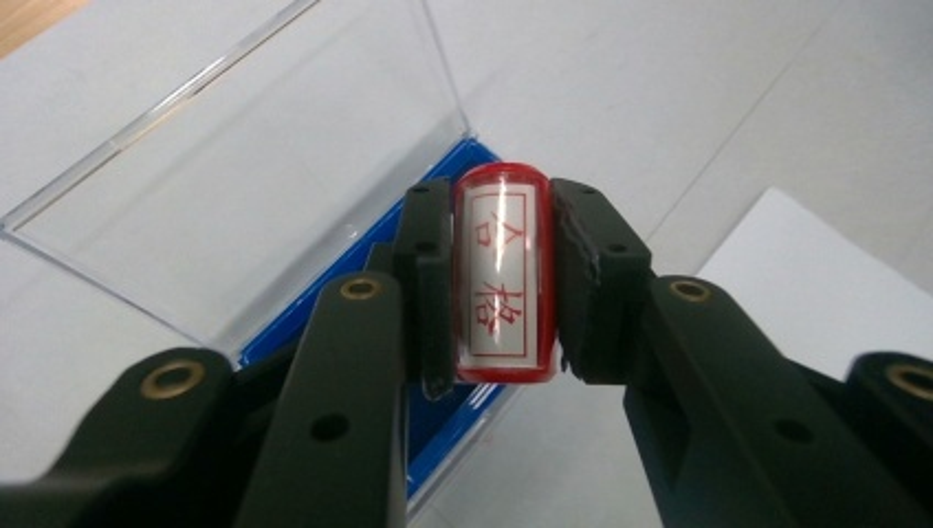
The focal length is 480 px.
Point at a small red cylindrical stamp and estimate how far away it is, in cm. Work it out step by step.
Location: (500, 273)
Endpoints: (505, 163), (505, 381)
Size in the image = 381 - 163 = 218 px
Actual size: about 4.7 cm
Distance = focal length * actual size / size in the image = 480 * 4.7 / 218 = 10.3 cm
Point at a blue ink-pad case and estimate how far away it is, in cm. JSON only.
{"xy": [456, 425], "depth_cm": 17.2}
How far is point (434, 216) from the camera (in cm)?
9.7
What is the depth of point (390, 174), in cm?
22.0
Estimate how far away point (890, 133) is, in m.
0.233
